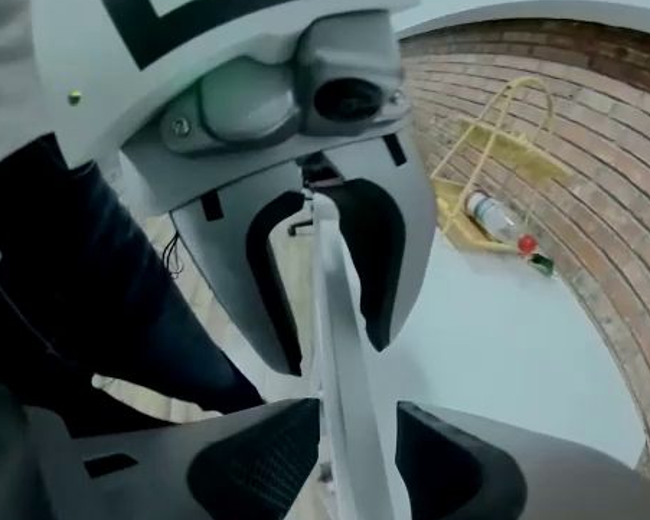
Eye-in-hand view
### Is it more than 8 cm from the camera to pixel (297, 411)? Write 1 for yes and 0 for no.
0

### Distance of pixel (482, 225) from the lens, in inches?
Around 15.3 in

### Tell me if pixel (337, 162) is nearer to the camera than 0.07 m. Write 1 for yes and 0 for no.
0

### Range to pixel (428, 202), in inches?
Around 4.3 in

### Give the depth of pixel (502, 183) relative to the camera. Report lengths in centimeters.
Around 60.8 cm

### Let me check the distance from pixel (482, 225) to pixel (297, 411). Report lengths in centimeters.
Around 48.4 cm

